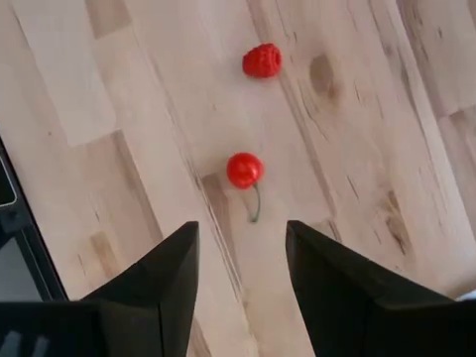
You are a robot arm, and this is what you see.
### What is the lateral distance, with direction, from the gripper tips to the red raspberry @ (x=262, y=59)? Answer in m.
right 0.020 m

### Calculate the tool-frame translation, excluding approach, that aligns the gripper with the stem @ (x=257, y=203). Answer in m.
right 0.020 m; down 0.048 m

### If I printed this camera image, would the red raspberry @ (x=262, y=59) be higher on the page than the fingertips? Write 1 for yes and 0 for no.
1

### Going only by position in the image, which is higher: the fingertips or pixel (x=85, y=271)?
the fingertips

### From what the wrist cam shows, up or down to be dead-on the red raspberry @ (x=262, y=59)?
up

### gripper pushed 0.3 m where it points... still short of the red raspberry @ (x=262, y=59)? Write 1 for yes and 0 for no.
0

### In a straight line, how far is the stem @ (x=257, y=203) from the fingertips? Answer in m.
about 0.138 m

